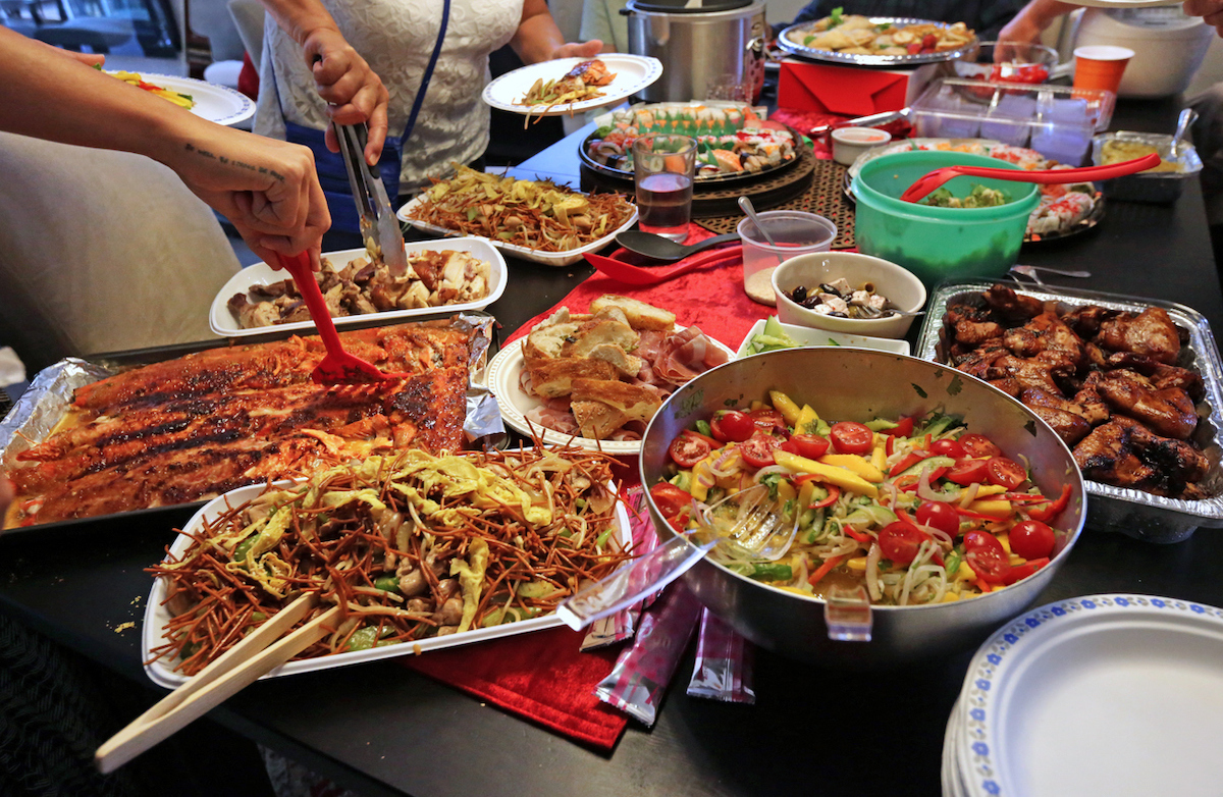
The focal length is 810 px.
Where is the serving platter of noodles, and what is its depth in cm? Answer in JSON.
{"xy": [387, 558], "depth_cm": 54.5}
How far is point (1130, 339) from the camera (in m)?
0.693
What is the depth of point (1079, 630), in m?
0.424
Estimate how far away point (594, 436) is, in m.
0.661
